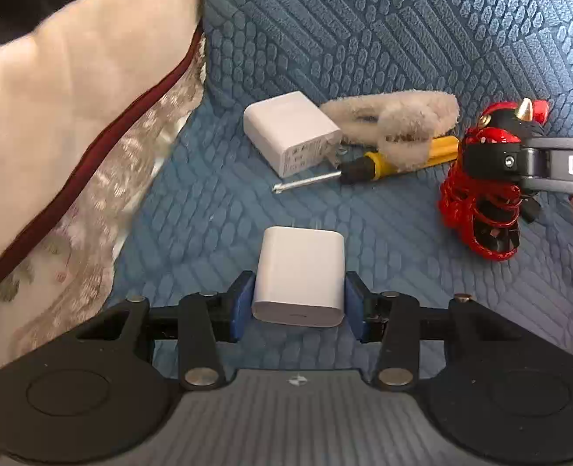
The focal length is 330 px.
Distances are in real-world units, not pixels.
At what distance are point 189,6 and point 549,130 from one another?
1.023 ft

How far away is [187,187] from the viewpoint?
0.210 metres

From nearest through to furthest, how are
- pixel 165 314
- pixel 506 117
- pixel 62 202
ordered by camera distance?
pixel 165 314, pixel 62 202, pixel 506 117

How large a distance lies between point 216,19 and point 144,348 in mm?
221

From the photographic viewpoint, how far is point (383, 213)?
0.696 feet

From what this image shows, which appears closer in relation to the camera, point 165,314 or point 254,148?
point 165,314

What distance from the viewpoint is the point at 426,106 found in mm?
205

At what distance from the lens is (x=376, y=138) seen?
0.224 m

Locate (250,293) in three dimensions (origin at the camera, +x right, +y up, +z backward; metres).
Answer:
(-0.014, -0.024, -0.128)

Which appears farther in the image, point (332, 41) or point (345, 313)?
point (332, 41)

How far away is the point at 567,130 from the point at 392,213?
19.4 cm

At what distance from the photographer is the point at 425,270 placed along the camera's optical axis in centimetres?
19.1

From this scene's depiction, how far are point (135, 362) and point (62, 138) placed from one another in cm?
10.8

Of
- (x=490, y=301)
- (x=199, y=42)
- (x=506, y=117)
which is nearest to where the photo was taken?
(x=506, y=117)

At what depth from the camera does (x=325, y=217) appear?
0.679ft

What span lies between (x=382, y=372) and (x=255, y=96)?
0.772 ft

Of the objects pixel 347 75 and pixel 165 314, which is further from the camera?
pixel 347 75

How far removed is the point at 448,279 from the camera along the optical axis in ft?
0.615

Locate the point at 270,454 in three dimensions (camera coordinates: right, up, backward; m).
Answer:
(-0.003, -0.037, -0.046)

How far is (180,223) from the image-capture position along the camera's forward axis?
0.195 metres

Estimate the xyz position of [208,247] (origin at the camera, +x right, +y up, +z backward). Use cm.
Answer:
(-4.6, -0.9, -18.9)

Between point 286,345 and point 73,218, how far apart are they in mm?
125

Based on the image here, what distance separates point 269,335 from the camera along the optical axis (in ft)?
0.542
